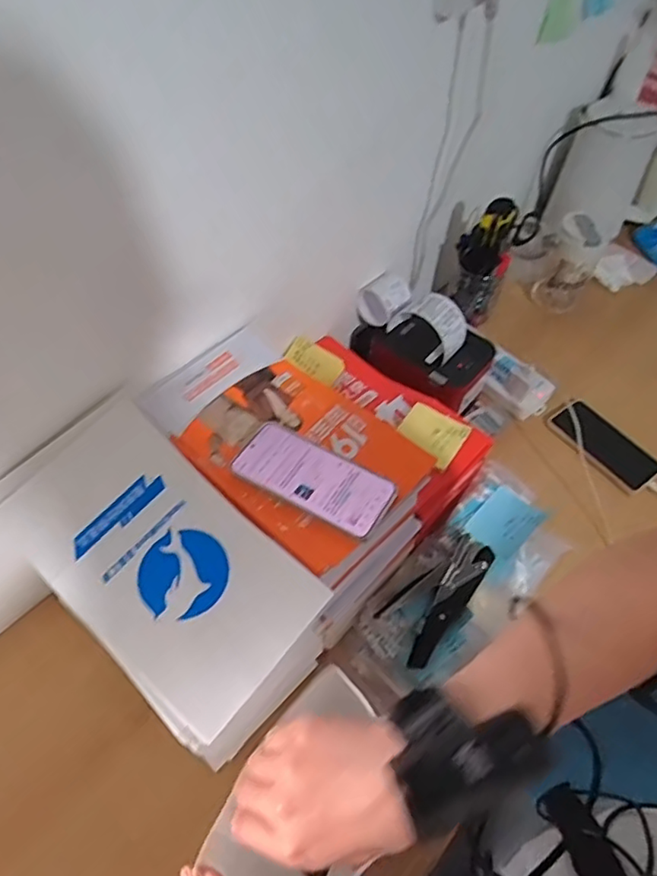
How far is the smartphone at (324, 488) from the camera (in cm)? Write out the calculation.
Opposite edges: (246, 445), (383, 514)
True size across the view ≈ 14.8 cm
Size in the image = √((383 − 246)² + (514 − 445)²) = 153 px
Focal length ≈ 600 px
Distance from the camera = focal length × true size ÷ size in the image = 600 × 14.8 ÷ 153 = 58.0 cm
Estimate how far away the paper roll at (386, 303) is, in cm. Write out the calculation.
Opposite edges: (360, 322), (404, 280)
True size across the view ≈ 9.0 cm
Size in the image = √((404 − 360)² + (322 − 280)²) = 61 px
Distance from the camera = focal length × true size ÷ size in the image = 600 × 9.0 ÷ 61 = 88.5 cm
